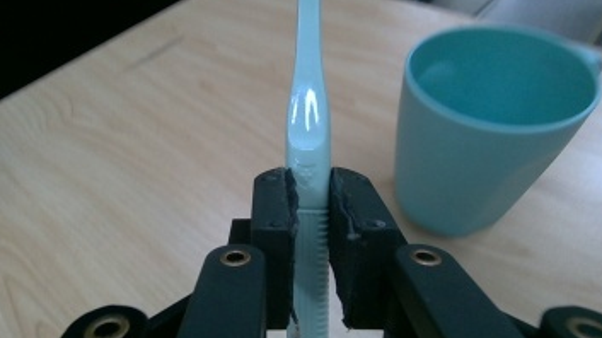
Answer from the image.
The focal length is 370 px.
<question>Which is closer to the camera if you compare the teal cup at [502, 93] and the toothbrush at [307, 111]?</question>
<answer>Going with the toothbrush.</answer>
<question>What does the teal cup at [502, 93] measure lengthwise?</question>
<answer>It's about 11.3cm long.</answer>
